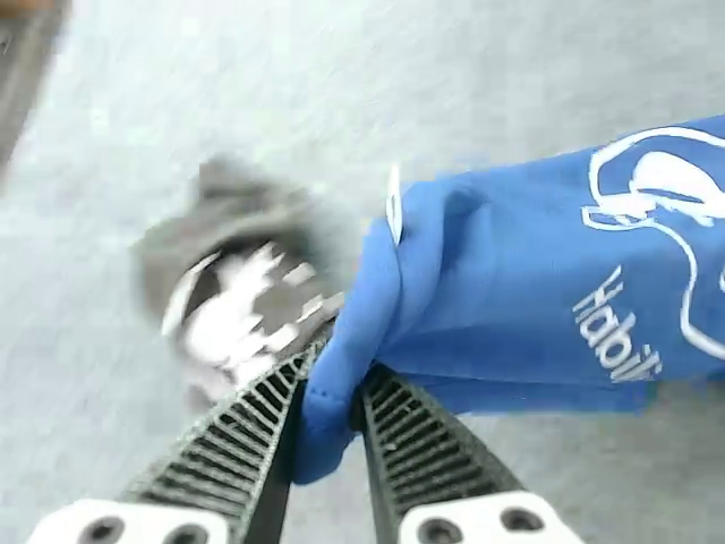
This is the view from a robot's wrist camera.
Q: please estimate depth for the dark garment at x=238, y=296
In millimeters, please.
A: About 304 mm
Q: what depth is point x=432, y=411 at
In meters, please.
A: About 0.102 m
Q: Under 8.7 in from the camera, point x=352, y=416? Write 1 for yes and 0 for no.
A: 1
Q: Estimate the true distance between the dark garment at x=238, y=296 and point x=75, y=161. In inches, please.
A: About 9.3 in
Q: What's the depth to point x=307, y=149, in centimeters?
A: About 38.0 cm
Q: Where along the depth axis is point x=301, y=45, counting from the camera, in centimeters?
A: About 40.7 cm
